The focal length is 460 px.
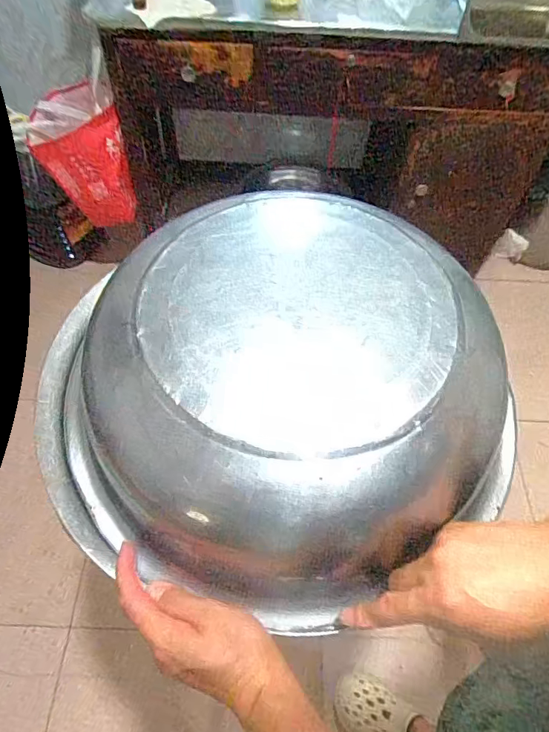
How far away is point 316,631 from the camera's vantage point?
1.193ft

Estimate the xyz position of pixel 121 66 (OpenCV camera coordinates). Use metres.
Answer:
(-0.400, -0.781, 1.211)

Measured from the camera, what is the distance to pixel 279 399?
0.338m

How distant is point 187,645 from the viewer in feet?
1.078

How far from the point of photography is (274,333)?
0.369 meters

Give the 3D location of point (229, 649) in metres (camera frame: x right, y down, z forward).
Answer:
(-0.032, 0.203, 0.332)

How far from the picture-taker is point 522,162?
4.620 feet

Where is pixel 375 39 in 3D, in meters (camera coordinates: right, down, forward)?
(0.239, -0.771, 1.097)

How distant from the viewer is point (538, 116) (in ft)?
4.148

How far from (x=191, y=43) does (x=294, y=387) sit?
1.113 meters

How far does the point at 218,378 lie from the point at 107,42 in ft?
3.926

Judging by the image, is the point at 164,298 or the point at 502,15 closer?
the point at 164,298

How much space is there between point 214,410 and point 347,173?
1.474 meters

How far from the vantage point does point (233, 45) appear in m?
1.098

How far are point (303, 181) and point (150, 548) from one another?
5.478ft

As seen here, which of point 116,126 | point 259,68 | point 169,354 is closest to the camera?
point 169,354

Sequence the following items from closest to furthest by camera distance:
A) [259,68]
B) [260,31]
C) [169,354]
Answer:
[169,354]
[260,31]
[259,68]

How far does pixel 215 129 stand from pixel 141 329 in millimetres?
1267

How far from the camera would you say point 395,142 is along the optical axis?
141.1 centimetres

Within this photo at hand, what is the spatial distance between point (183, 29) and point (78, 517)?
1129 millimetres

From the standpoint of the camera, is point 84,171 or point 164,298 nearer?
point 164,298

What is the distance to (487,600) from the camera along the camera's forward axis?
0.941 feet

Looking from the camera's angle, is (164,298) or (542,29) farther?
(542,29)
